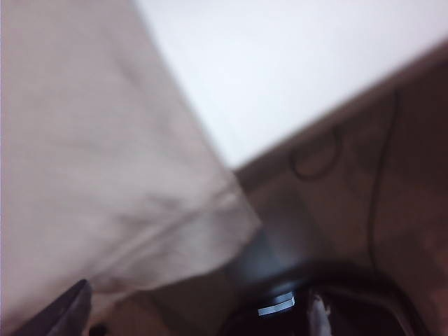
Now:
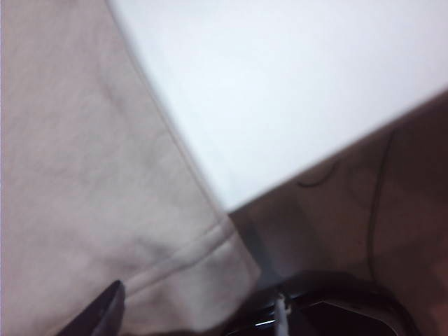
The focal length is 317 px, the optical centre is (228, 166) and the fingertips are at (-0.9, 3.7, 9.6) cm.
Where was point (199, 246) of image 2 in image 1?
[207, 197]
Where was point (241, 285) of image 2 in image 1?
[242, 231]
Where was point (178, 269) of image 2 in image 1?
[188, 220]
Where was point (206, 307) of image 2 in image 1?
[210, 250]
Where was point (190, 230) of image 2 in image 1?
[198, 183]
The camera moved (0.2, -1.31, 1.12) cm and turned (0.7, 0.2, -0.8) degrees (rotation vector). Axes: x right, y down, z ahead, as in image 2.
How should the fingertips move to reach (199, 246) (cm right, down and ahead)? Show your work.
In image 1: (207, 197)
Lens distortion: small
With the camera's turn undone = (207, 197) rotated by (-0.7, -0.2, 0.8) degrees = (205, 201)
Shift in y = 201 - 246 = -45 px
Pixels from centre = 201 - 166 = 35 px
Depth = (focal length * move down - pixels from centre * move ahead) / shift = (317 * (-1.31) - 35 * 1.12) / (-45) = (-415.27 - 39.2) / (-45) = -454.47 / (-45) = 10.1 cm
Right of the camera = (x - centre x) * depth / focal length = (199 - 228) * 10.1 / 317 = -0.9 cm
Down from the camera = (y - centre y) * depth / focal length = (246 - 166) * 10.1 / 317 = 2.5 cm
Offset = (right, down, depth) - fingertips = (-0.9, 2.5, 10.1) - (-0.9, 3.7, 9.6) = (0.0, -1.2, 0.5) cm
Is that point where the fingertips would close? maybe
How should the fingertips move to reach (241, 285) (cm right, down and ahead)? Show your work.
In image 1: (242, 231)
Lens distortion: small
With the camera's turn undone = (242, 231) rotated by (-0.7, -0.2, 0.8) degrees = (240, 235)
Shift in y = 235 - 285 = -50 px
Pixels from centre = 235 - 166 = 69 px
Depth = (focal length * move down - pixels from centre * move ahead) / shift = (317 * (-1.31) - 69 * 1.12) / (-50) = (-415.27 - 77.28) / (-50) = -492.55 / (-50) = 9.9 cm
Right of the camera = (x - centre x) * depth / focal length = (241 - 228) * 9.9 / 317 = 0.4 cm
Down from the camera = (y - centre y) * depth / focal length = (285 - 166) * 9.9 / 317 = 3.7 cm
Offset = (right, down, depth) - fingertips = (0.4, 3.7, 9.9) - (-0.9, 3.7, 9.6) = (1.3, 0.0, 0.3) cm
Is that point where the fingertips would close? yes
